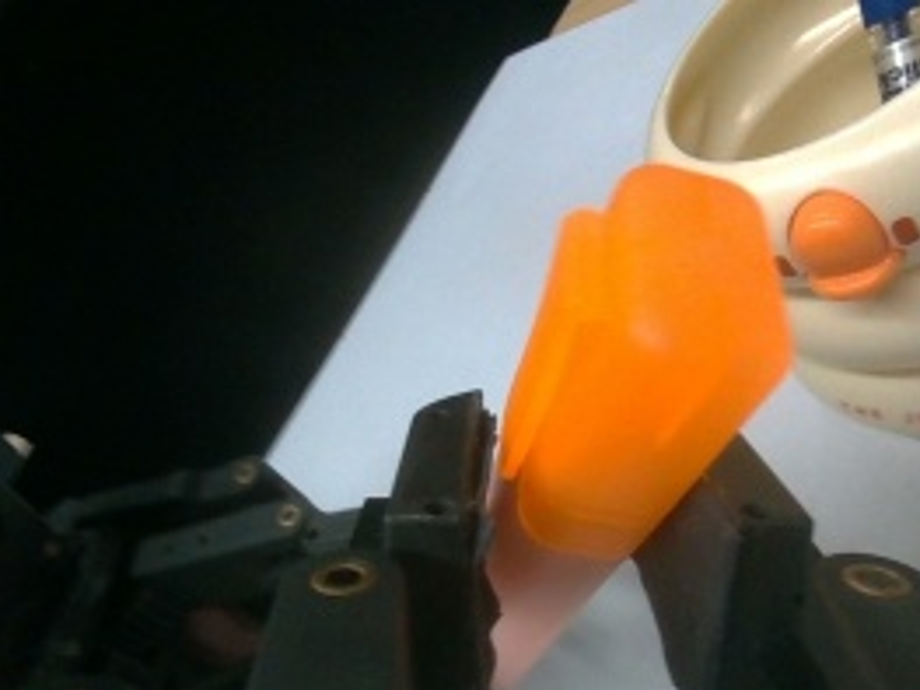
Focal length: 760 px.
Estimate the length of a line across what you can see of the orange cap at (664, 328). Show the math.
Real size: about 4.5 cm
Endpoints: (595, 554), (711, 180)
Apparent size = sqrt((711 - 595)^2 + (554 - 180)^2) = 392 px
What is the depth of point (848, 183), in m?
0.133
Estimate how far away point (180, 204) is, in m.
0.826
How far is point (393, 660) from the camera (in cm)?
6.0
